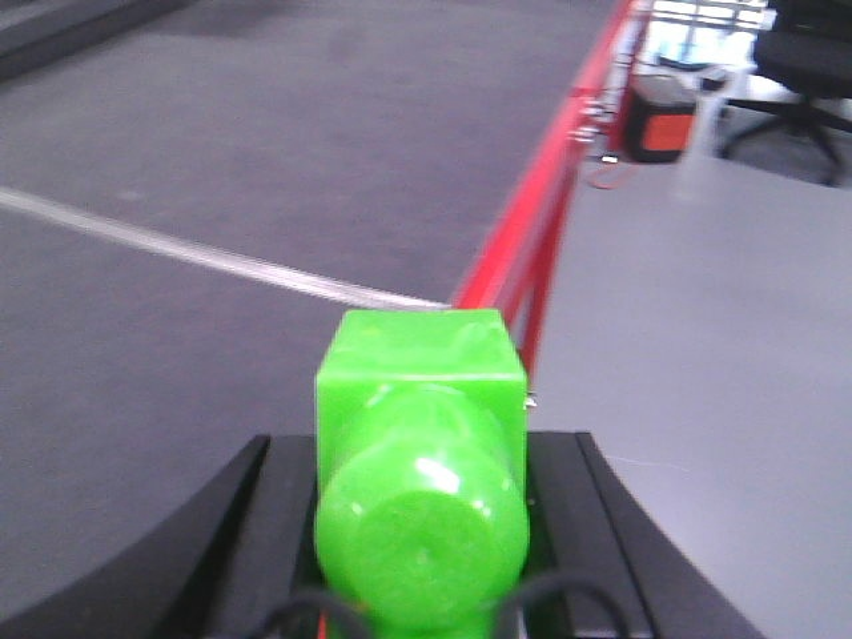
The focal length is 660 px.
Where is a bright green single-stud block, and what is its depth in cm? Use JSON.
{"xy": [424, 526], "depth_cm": 8.6}
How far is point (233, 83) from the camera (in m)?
1.138
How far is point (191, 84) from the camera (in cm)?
113.4
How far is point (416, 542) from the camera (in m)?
0.087
